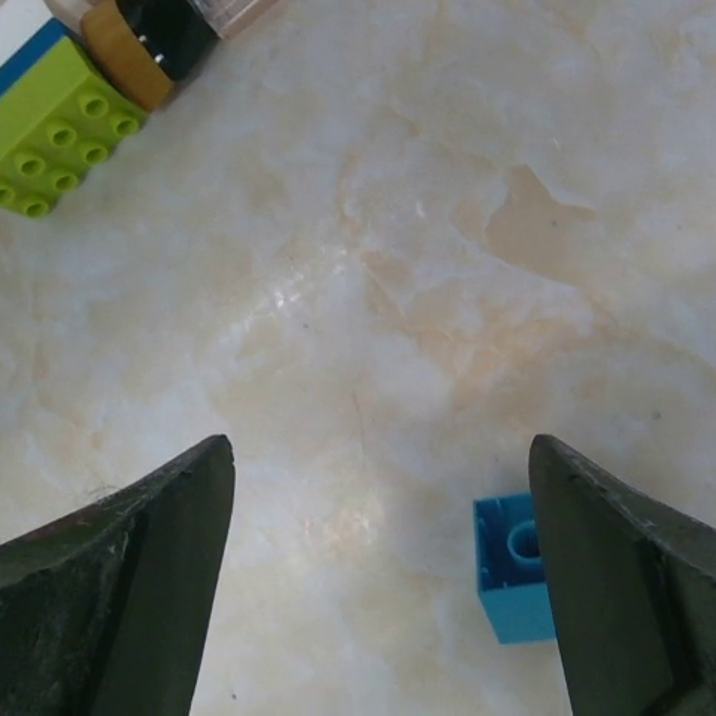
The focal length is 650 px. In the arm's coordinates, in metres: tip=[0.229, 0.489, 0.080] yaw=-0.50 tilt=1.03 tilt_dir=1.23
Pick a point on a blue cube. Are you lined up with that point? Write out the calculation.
Blue cube: pixel (510, 582)
Going straight down, the gripper lands at: (430, 452)
Gap right in the picture ≈ 0.026 m
Gap up in the picture ≈ -0.035 m
Picture right, in the arm's axes = (cos(yaw), sin(yaw)) = (cos(-0.50), sin(-0.50)) = (0.878, -0.479)
Picture up, in the arm's axes = (-sin(yaw), cos(yaw)) = (0.479, 0.878)
Move = gap right × picture right + gap up × picture up = 0.026 × (0.878, -0.479) + (-0.035) × (0.479, 0.878) = (0.006, -0.043) m
New position = tip + move = (0.229, 0.489) + (0.006, -0.043) = (0.235, 0.446) m
Distance to move = √(0.006² + (-0.043)²) = 0.043 m
Lined up (within 0.02 m)? 0.043 ≥ 0.02, so no
